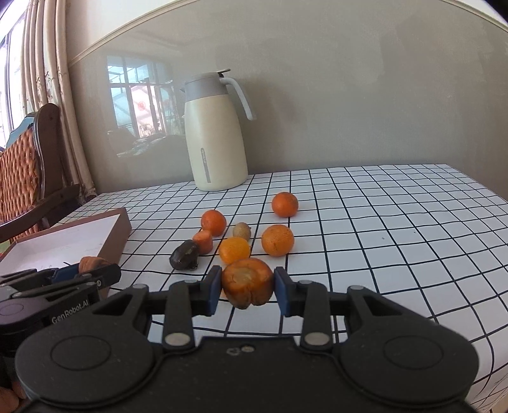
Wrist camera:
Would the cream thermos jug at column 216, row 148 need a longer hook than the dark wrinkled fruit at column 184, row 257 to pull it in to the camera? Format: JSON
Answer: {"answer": "yes"}
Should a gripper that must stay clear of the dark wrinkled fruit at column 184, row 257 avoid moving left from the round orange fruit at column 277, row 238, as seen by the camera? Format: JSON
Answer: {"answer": "yes"}
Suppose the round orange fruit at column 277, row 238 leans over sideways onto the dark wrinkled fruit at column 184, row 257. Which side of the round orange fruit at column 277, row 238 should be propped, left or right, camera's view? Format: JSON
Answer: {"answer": "left"}
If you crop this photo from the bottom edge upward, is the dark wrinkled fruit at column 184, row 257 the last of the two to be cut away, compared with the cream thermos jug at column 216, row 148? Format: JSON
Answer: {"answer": "no"}
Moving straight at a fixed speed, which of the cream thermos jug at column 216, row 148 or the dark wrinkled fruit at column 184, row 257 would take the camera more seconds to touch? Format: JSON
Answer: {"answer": "the cream thermos jug"}
